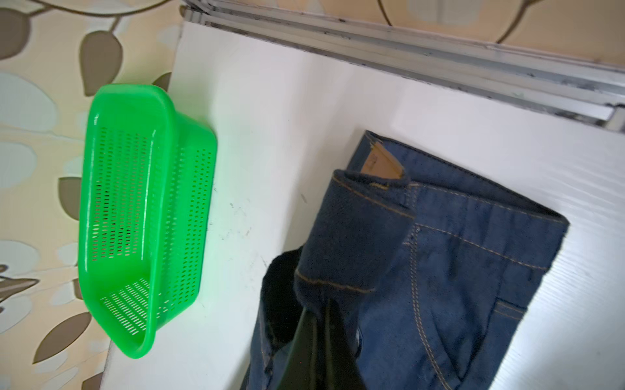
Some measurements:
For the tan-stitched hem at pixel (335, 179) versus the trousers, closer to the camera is the tan-stitched hem.
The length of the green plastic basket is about 36.6cm.
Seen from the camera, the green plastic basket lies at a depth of 45.1cm.
